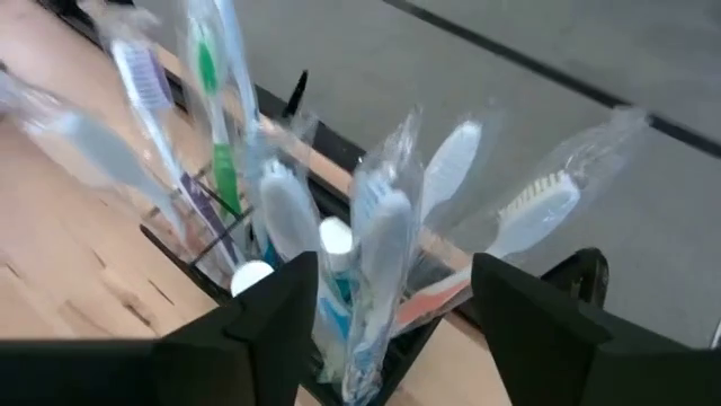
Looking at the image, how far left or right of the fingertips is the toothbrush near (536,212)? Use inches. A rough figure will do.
right 2
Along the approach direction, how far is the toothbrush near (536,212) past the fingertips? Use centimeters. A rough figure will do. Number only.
2
